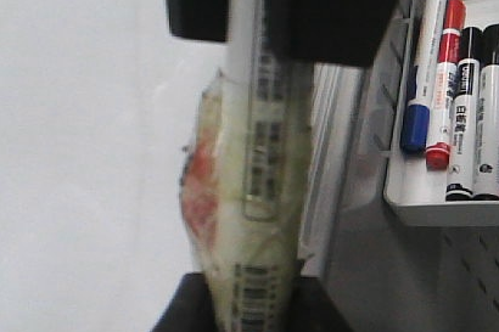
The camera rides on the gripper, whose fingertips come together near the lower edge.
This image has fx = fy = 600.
From the jaws, how far left or right is the white tray located at x=464, y=213?
12.5 cm right
What distance along the pointing axis separates the jaws from the white tray located at x=464, y=213?
roughly 21.2 cm
How do I reposition the tool tip sideways and up or down so it's aimed at the barcode-labelled barrel located at x=259, y=248?
0.1 cm right and 2.6 cm up
